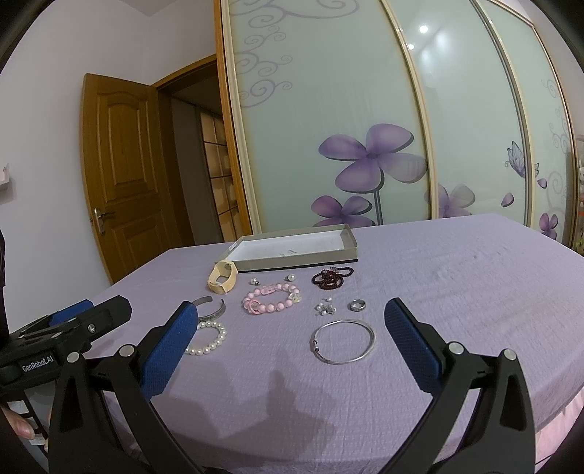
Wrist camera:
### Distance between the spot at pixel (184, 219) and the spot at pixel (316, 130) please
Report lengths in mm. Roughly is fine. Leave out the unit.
1580

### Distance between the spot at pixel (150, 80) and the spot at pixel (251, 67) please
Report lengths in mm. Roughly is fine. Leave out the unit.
1446

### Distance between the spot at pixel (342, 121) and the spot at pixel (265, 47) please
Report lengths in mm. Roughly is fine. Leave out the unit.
527

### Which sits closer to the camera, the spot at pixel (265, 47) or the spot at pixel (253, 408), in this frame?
spot at pixel (253, 408)

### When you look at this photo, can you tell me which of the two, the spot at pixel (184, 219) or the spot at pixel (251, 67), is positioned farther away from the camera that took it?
spot at pixel (184, 219)

